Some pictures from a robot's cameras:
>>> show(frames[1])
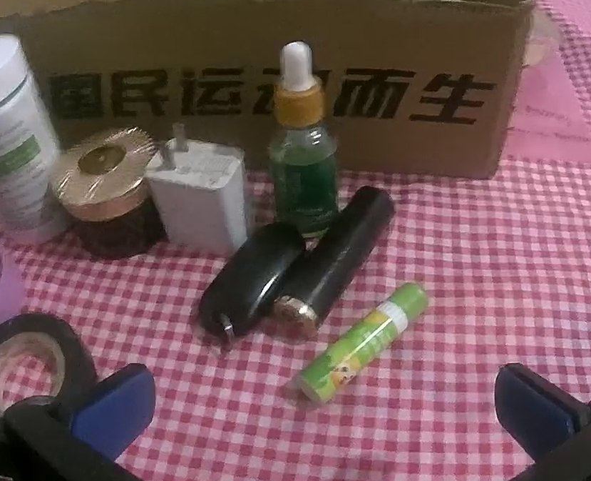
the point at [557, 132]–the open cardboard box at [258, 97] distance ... 7.3 in
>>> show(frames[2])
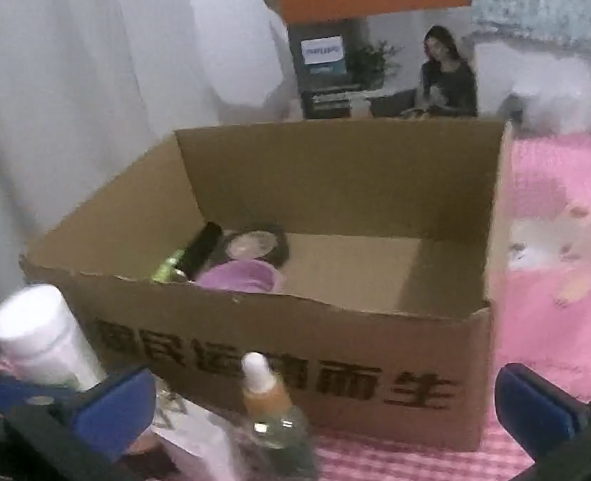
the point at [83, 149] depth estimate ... 53.8 in
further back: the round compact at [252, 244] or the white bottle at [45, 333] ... The round compact
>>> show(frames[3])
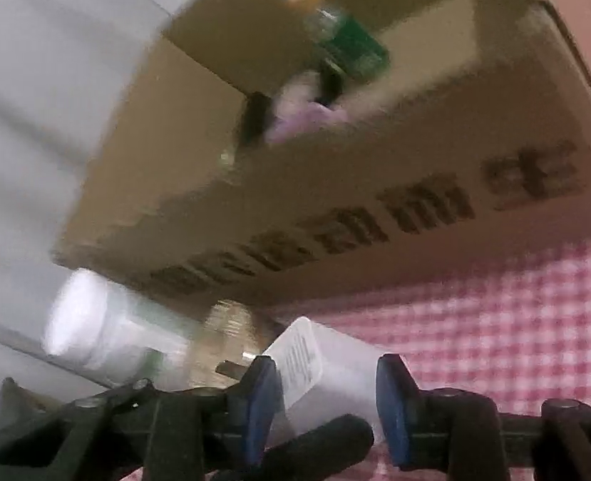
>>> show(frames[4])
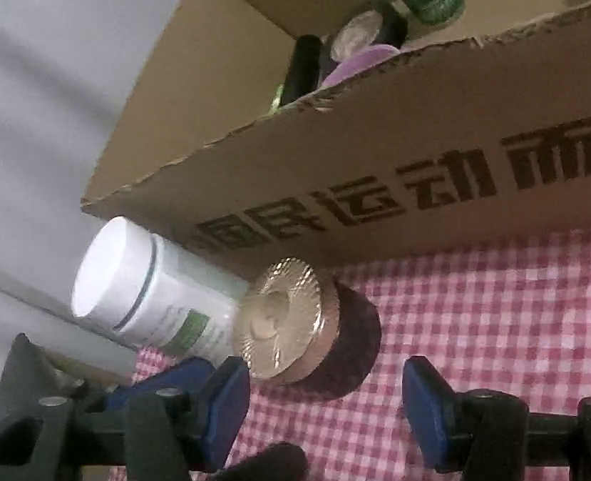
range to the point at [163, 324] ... 8.8 in
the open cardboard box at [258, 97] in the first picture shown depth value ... 9.8 in
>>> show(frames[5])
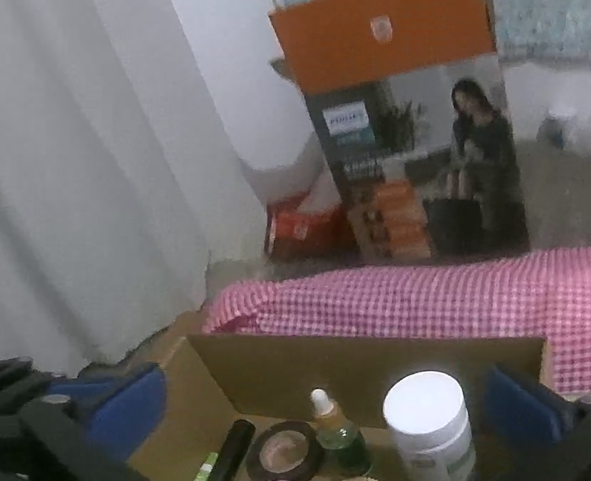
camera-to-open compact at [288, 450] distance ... 16.7 in
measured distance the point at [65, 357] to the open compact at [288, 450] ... 42.3 in
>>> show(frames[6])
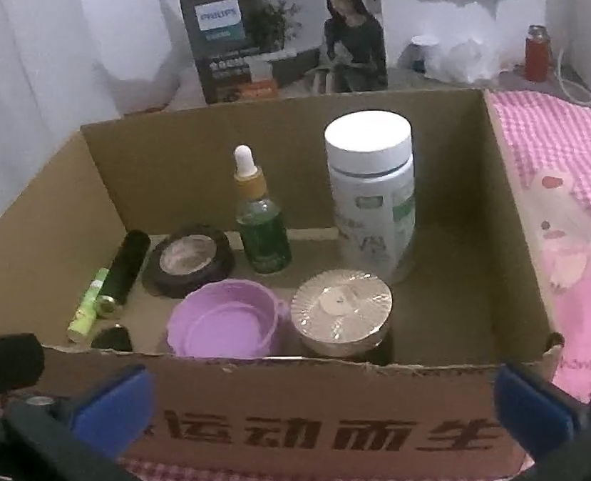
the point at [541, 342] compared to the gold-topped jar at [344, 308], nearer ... The point at [541, 342]
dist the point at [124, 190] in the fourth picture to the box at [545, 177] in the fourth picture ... 6.7 in
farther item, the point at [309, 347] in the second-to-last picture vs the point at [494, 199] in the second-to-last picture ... The point at [494, 199] in the second-to-last picture
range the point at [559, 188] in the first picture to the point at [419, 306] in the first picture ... 4.8 in
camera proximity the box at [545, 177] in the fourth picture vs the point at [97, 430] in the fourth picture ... The point at [97, 430] in the fourth picture
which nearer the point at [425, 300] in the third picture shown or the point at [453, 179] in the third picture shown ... The point at [453, 179] in the third picture shown
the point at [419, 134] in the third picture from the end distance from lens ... 6.1 in
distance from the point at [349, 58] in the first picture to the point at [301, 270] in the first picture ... 3.7 in
